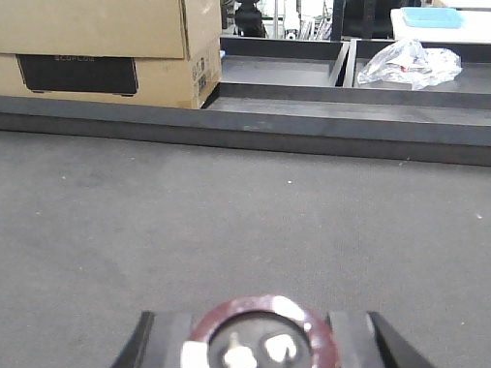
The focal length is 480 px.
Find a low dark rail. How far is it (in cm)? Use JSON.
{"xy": [269, 120], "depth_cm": 88.4}
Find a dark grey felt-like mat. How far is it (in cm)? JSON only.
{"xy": [260, 223], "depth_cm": 73.9}
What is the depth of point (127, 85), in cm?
91.4
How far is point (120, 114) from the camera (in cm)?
92.0
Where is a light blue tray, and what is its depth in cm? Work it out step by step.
Position in the image: (431, 17)
Edges: (403, 16), (462, 18)
Size in the image = √((462 - 403)² + (18 - 16)²) = 59 px
Real size ≈ 25.3 cm
Distance from the camera = focal length · real size / size in the image = 480 · 25.3 / 59 = 205.8 cm
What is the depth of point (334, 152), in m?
0.904
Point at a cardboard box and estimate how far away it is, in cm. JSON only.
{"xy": [86, 44], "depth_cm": 87.4}
